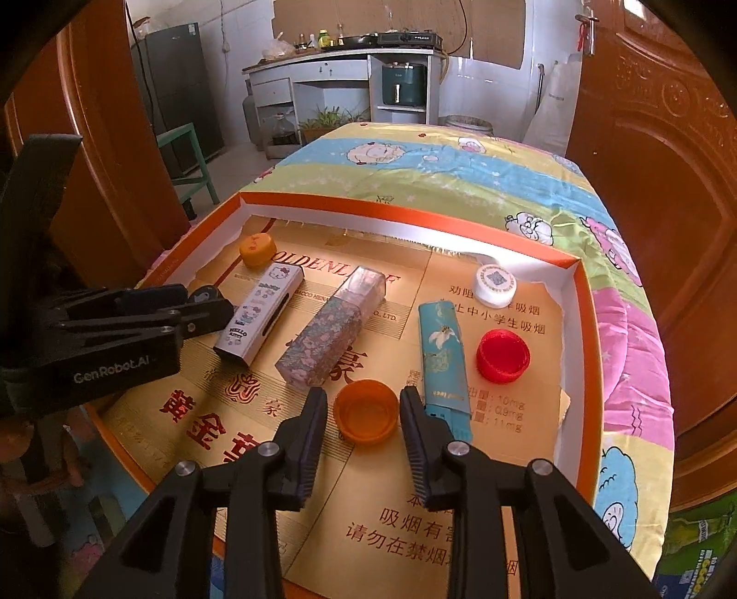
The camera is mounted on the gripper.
the green stool @ (197, 157) depth from viewpoint: 114.4 centimeters
depth of the shallow orange-rimmed box @ (415, 217): 19.3 centimeters
the upturned orange cap @ (366, 417) depth estimate: 12.6 centimeters
the white cap @ (495, 286) range from camera: 16.7 centimeters
viewer distance to the teal box @ (445, 360): 13.8 centimeters
